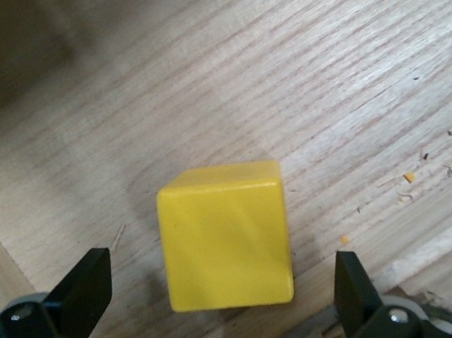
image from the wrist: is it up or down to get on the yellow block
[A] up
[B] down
A
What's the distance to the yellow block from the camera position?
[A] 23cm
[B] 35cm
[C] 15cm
C
